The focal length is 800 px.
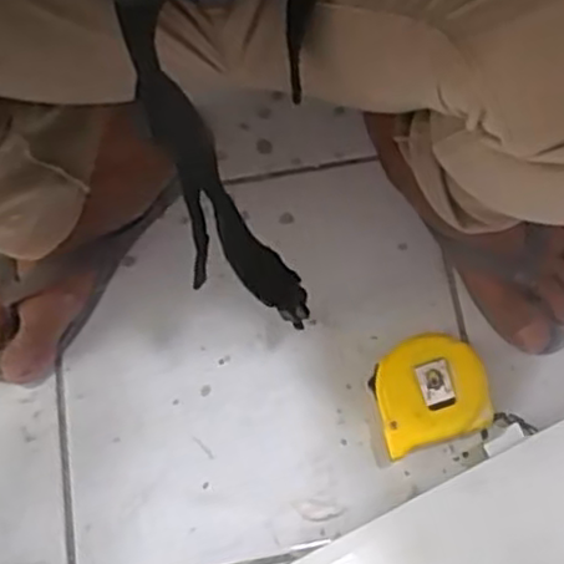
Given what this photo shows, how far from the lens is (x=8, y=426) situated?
61.1cm

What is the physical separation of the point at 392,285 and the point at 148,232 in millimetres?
193

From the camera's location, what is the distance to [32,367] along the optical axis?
617mm

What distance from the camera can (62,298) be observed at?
0.61 metres

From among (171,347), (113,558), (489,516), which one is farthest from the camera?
(171,347)

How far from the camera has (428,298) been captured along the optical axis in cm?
60.0

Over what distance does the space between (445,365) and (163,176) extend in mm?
257

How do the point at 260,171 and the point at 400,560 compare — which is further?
the point at 260,171

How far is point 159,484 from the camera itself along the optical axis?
0.58 m

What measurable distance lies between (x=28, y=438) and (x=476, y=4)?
45.6 cm

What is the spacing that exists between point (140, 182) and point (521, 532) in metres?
0.37

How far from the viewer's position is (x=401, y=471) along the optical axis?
549 millimetres

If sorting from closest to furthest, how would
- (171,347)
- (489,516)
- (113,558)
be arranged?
1. (489,516)
2. (113,558)
3. (171,347)

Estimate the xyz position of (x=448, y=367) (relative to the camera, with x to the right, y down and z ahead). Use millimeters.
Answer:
(112, 57, 527)

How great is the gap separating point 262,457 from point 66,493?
0.454 ft

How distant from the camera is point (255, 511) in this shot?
0.56 meters

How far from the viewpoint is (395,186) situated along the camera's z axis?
61.1 centimetres

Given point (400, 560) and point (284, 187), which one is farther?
point (284, 187)

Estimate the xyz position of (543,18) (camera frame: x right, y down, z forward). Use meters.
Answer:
(0.084, -0.084, 0.260)

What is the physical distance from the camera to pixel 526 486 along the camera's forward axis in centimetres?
47.7

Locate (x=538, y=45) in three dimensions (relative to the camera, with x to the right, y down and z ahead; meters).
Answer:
(0.083, -0.076, 0.262)

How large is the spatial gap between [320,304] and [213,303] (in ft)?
0.26
